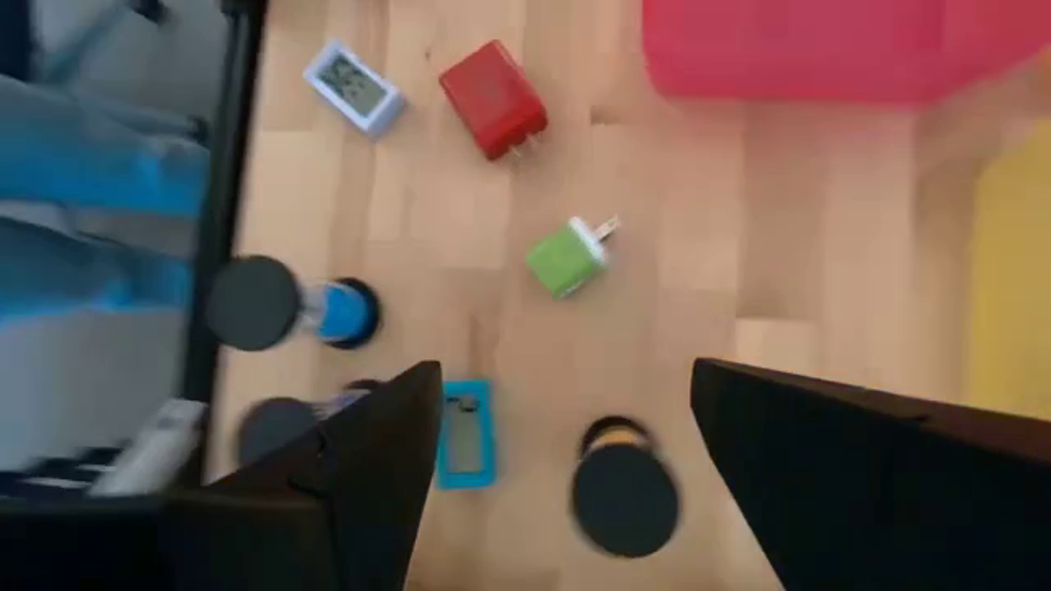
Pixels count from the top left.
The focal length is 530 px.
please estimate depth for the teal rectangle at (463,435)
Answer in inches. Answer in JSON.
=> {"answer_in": 12.3}
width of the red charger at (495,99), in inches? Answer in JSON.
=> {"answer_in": 1.8}
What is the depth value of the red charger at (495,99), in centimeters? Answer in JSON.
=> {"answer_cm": 31.3}
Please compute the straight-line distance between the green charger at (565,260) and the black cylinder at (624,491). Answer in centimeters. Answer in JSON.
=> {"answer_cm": 13.1}
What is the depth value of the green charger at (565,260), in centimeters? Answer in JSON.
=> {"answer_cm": 29.7}
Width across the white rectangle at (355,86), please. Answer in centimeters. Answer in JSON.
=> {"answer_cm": 3.4}
